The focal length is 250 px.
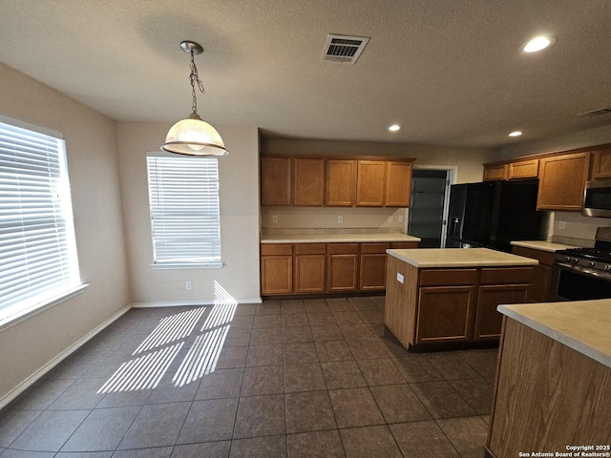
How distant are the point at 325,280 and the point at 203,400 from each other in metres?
2.28

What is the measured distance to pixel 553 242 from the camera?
3721mm

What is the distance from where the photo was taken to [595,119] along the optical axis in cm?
293

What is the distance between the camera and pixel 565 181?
130 inches

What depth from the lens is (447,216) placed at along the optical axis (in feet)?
15.2

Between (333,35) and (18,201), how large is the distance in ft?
8.82

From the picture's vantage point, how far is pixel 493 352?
2488 mm

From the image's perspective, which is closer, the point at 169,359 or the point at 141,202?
the point at 169,359

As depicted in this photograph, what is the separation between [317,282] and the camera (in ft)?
12.5

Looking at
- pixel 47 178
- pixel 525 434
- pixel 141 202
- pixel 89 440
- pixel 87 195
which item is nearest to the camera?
pixel 525 434

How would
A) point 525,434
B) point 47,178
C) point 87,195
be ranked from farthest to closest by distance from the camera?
point 87,195 > point 47,178 > point 525,434

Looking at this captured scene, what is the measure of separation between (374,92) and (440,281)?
1.86m

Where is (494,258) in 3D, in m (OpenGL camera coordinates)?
(1.89, -0.29, -2.46)

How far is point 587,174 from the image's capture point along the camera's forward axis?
3066 millimetres

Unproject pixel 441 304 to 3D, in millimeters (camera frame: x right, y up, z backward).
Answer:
(1314, -733, -2375)

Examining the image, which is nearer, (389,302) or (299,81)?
(299,81)

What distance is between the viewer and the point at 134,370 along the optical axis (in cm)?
220

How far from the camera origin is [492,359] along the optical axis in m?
2.38

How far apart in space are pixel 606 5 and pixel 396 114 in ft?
5.53

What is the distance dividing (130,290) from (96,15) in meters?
3.19

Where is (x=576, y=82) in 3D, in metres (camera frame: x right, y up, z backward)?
(2.21, 1.20, -2.01)

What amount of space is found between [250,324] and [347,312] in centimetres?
130

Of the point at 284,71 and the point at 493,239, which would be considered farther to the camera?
the point at 493,239
